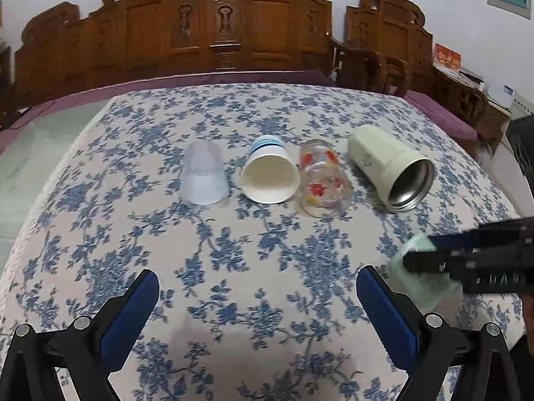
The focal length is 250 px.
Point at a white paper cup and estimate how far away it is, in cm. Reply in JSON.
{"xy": [269, 175], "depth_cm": 29.4}
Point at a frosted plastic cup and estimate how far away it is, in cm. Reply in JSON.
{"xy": [205, 175], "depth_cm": 28.6}
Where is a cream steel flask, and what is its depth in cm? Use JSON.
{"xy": [391, 173], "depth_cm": 27.5}
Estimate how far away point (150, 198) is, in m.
0.310
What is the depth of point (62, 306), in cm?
18.3
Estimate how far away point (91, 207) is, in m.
0.289
